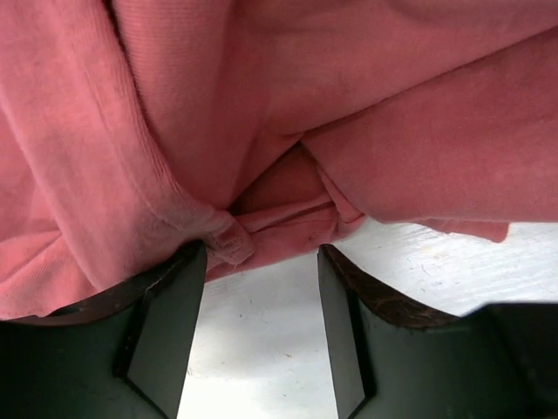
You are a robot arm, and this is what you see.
nearer the camera? the point at (200, 195) or the point at (92, 39)
Answer: point at (92, 39)
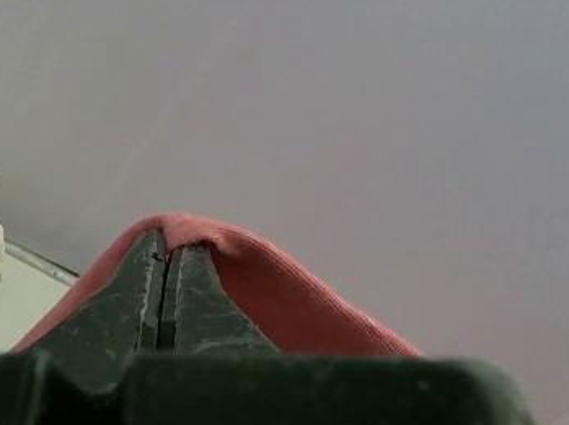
nearer the camera? the point at (418, 331) or the point at (201, 313)
Answer: point at (201, 313)
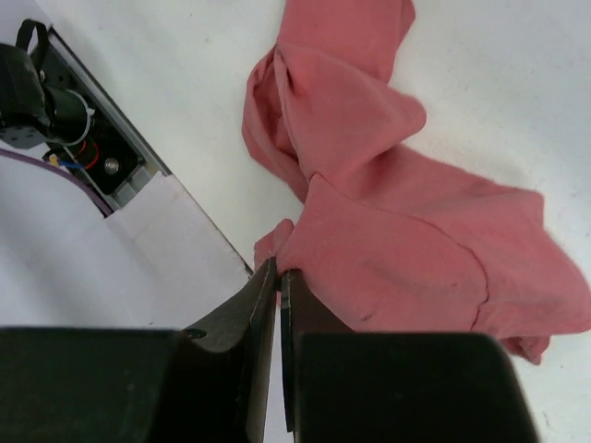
nearer the camera? the point at (464, 397) or the point at (287, 320)
Answer: point at (464, 397)
